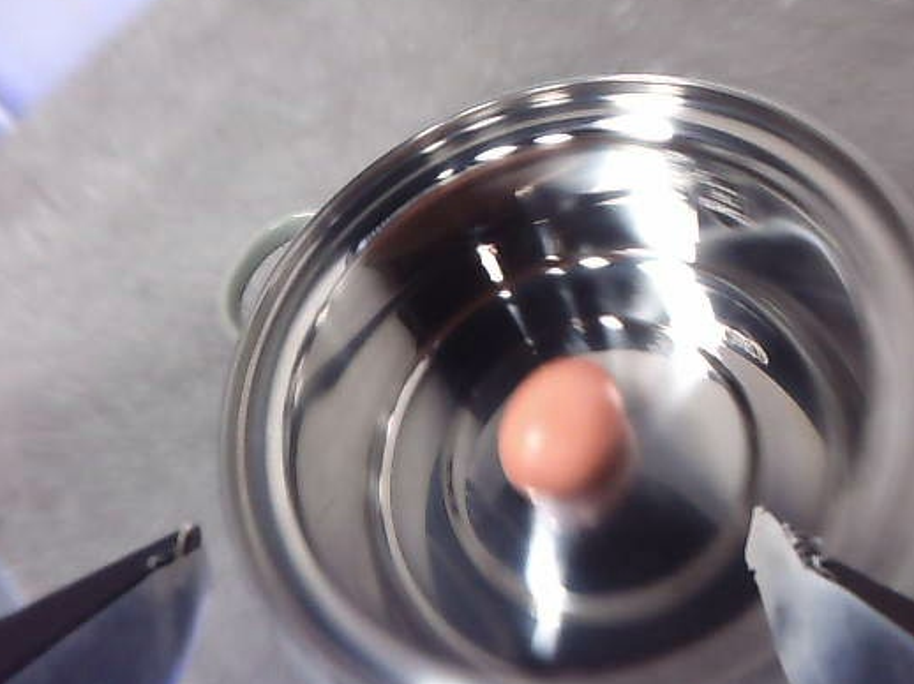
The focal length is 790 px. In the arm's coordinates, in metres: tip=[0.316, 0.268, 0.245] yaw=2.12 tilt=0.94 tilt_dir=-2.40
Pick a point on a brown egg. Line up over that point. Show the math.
Brown egg: at (563, 432)
Where the gripper would land: (583, 679)
Gap right in the image ≈ -0.007 m
Gap up in the image ≈ 0.094 m
Image right, in the arm's axes = (cos(yaw), sin(yaw)) = (cos(2.12), sin(2.12)) = (-0.522, 0.853)
Image up, in the arm's axes = (-sin(yaw), cos(yaw)) = (-0.853, -0.522)
Move = gap right · image right + gap up · image up = -0.007 · (-0.522, 0.853) + 0.094 · (-0.853, -0.522) = (-0.077, -0.055) m
New position = tip + move = (0.316, 0.268) + (-0.077, -0.055) = (0.239, 0.213) m
Length of the move = √((-0.077)² + (-0.055)²) = 0.095 m
Lined up already (within 0.02 m)? 0.095 ≥ 0.02, so no
